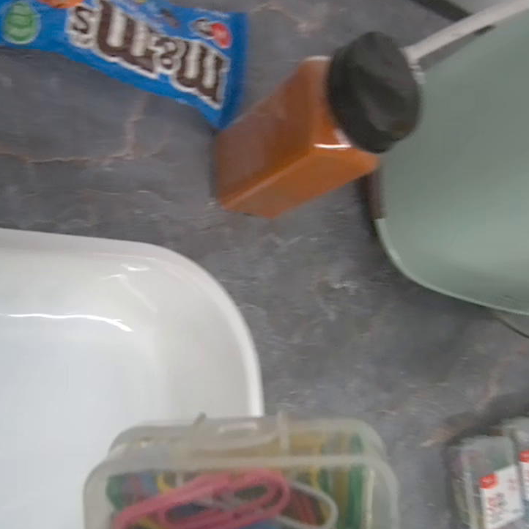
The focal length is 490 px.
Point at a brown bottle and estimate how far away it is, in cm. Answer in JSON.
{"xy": [307, 141], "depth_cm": 20.6}
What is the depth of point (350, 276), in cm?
32.0
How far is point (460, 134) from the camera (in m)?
0.275
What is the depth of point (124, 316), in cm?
22.7
